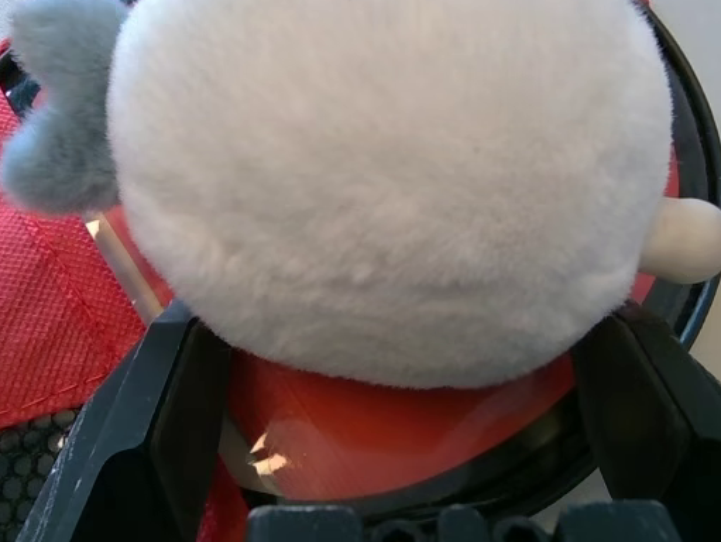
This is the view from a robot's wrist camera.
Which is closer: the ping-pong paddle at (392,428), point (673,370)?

point (673,370)

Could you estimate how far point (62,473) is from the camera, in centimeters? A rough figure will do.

7 cm

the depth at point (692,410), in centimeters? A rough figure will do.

8 cm

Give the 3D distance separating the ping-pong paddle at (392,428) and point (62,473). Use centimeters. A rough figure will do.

6 cm

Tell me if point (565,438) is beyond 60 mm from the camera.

yes

